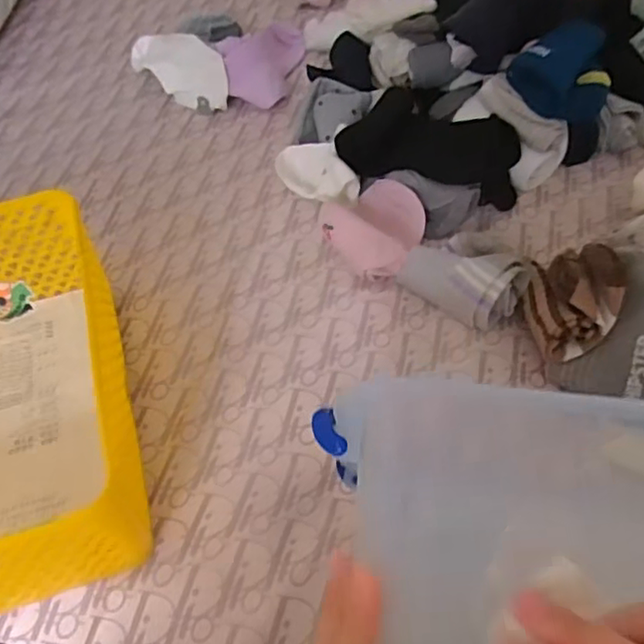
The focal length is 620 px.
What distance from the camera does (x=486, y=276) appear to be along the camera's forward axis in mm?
484

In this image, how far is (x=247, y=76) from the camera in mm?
664

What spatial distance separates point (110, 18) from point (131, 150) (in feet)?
0.808

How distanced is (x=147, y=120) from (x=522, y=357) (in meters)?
0.476

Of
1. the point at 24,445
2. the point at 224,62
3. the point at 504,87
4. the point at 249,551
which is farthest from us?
the point at 224,62

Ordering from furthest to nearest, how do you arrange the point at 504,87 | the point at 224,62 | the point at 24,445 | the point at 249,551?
1. the point at 224,62
2. the point at 504,87
3. the point at 24,445
4. the point at 249,551

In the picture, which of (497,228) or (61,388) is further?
(497,228)

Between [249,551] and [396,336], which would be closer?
[249,551]

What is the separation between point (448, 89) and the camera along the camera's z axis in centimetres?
60.7

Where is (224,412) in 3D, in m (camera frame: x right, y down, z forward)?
(-0.077, 0.072, 0.487)

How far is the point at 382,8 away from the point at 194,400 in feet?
1.439

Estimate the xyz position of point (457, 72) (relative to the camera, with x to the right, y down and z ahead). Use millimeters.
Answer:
(128, -236, 585)

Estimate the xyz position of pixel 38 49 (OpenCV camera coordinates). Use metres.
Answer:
(-0.348, -0.334, 0.758)

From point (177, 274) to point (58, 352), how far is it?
4.80 inches

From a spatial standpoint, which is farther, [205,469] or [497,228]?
[497,228]

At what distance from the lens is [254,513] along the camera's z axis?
0.441 m

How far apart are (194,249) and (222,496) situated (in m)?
0.240

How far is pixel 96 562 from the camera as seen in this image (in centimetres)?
38.8

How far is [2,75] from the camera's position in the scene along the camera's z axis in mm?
737

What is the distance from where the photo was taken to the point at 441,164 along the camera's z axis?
566 millimetres

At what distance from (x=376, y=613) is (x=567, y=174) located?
485 mm

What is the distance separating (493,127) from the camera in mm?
550

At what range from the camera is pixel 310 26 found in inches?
28.00
